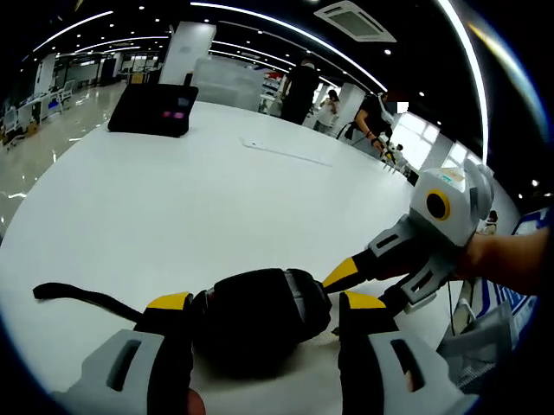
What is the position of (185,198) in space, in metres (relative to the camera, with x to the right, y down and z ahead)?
(-0.120, -0.016, 0.234)

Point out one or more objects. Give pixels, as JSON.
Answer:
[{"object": "case", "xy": [251, 325]}]

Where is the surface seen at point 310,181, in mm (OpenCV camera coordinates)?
(89, -66, 420)

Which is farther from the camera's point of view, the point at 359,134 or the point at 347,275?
the point at 359,134

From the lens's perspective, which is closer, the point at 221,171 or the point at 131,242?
the point at 131,242

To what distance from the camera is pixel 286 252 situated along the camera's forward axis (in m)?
0.223

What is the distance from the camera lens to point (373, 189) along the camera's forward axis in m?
0.586

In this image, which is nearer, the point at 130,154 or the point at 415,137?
the point at 130,154

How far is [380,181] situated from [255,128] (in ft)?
1.967

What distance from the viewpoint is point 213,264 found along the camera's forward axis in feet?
0.571

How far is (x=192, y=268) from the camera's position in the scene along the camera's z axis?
16.2cm

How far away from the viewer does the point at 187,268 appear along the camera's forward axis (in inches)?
6.27

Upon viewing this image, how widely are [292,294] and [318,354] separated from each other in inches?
4.31

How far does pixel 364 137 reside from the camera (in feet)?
4.215

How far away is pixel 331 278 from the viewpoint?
0.522 feet

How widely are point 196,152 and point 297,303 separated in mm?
355

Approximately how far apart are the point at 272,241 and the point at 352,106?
19.528 feet

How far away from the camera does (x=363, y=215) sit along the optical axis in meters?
0.388
